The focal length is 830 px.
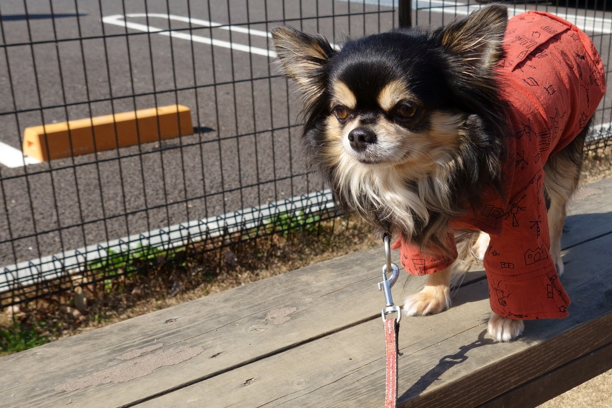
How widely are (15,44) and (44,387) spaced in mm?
1997

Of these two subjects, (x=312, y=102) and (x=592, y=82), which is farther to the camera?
(x=592, y=82)

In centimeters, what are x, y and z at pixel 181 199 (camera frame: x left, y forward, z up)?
(66, 468, 1)

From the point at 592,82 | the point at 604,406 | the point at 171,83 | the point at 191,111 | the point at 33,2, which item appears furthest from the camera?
the point at 33,2

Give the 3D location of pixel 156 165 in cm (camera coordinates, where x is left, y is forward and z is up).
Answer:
(89, 530, 22)

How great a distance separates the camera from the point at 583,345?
1.90 m

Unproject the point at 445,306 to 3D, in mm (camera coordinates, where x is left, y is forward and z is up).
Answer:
(-364, 2123, -266)

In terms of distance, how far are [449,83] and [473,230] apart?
1.29 feet

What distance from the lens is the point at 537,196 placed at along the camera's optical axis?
6.12 ft

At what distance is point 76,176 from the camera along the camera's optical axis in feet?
13.1

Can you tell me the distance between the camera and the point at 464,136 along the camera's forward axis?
5.85 feet

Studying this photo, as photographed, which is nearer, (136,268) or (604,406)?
(604,406)

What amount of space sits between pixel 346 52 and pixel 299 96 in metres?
4.37

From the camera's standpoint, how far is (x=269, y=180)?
15.5ft

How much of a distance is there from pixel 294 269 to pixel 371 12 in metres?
1.67

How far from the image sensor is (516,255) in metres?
1.82

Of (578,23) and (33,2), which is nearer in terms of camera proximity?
(578,23)

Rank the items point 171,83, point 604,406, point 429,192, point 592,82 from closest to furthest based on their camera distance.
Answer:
1. point 429,192
2. point 592,82
3. point 604,406
4. point 171,83

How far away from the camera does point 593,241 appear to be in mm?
2449

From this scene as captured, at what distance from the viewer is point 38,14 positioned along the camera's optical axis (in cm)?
1128

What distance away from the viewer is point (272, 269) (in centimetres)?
408

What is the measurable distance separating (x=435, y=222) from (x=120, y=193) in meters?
3.28

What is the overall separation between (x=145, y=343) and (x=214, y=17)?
8652 mm
